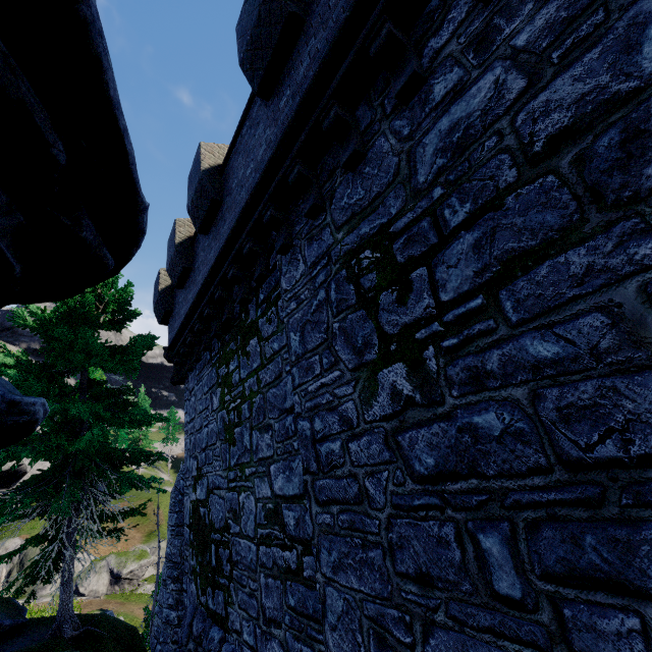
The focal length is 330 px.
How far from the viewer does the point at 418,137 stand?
11.4 ft

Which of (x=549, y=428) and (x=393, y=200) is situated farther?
(x=393, y=200)

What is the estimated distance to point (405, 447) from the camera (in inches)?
128

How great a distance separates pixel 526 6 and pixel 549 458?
11.6ft

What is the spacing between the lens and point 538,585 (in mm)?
2221

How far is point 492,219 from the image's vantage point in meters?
2.72

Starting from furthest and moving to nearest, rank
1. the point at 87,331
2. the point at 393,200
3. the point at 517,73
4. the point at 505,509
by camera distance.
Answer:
1. the point at 87,331
2. the point at 393,200
3. the point at 517,73
4. the point at 505,509

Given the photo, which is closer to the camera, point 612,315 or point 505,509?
point 612,315

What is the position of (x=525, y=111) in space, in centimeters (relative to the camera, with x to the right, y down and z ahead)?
(157, -169, 258)

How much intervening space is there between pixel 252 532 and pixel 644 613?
5700 mm

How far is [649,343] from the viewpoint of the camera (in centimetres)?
188

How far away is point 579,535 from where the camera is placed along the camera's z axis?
206 cm

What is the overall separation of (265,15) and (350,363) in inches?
218

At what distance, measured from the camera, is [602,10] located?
7.24 feet

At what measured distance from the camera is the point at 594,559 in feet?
6.54

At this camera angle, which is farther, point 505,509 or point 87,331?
point 87,331

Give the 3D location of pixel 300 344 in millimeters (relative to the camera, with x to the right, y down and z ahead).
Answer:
(-412, 299, 5176)

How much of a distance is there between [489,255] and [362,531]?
10.5 ft

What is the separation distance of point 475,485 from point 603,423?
106 centimetres

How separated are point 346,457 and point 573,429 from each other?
8.15ft

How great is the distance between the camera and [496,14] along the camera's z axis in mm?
2855

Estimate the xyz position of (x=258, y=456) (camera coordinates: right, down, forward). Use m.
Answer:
(-1.26, 2.44, 6.09)

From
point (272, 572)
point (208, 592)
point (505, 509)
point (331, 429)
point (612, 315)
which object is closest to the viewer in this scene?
point (612, 315)
